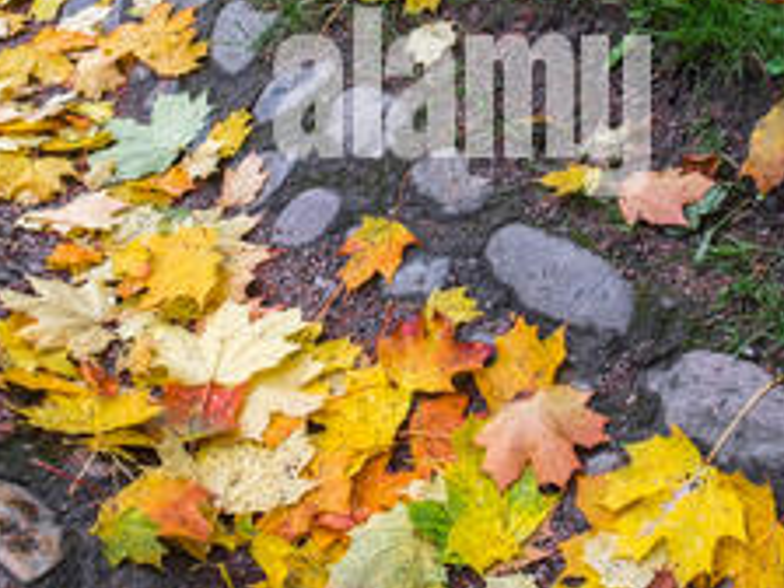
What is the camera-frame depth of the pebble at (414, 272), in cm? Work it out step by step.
Opposite edges: (393, 276), (450, 275)
True size across the line of sight ≈ 10.2 cm
Size in the image = √((450 − 393)² + (276 − 275)²) = 57 px
Focal length ≈ 1070 px
Depth = focal length × true size ÷ size in the image = 1070 × 10.2 ÷ 57 = 191.5 cm
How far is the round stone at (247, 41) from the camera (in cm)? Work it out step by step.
Opposite edges: (253, 5), (221, 71)
True size across the line of sight ≈ 17.5 cm
Size in the image = √((253 − 221)² + (71 − 5)²) = 73 px
Depth = focal length × true size ÷ size in the image = 1070 × 17.5 ÷ 73 = 256.5 cm
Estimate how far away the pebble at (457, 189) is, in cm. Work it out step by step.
Opposite edges: (412, 184), (492, 184)
True size across the line of sight ≈ 15.3 cm
Size in the image = 492 − 412 = 80 px
Depth = focal length × true size ÷ size in the image = 1070 × 15.3 ÷ 80 = 204.6 cm
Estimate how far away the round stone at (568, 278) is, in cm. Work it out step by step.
Opposite edges: (484, 250), (634, 308)
True size across the line of sight ≈ 27.2 cm
Size in the image = √((634 − 484)² + (308 − 250)²) = 161 px
Depth = focal length × true size ÷ size in the image = 1070 × 27.2 ÷ 161 = 180.8 cm
